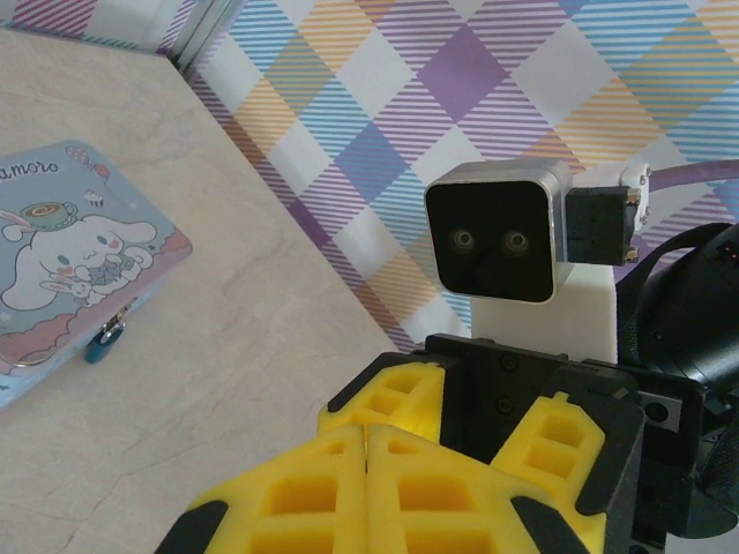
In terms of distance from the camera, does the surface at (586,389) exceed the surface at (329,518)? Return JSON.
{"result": true}
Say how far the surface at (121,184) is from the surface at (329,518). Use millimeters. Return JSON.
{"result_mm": 382}
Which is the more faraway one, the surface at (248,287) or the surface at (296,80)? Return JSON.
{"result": "surface at (296,80)"}
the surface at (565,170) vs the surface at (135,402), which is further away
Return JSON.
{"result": "surface at (135,402)"}
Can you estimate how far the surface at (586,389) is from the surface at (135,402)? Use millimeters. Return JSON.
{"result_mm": 339}
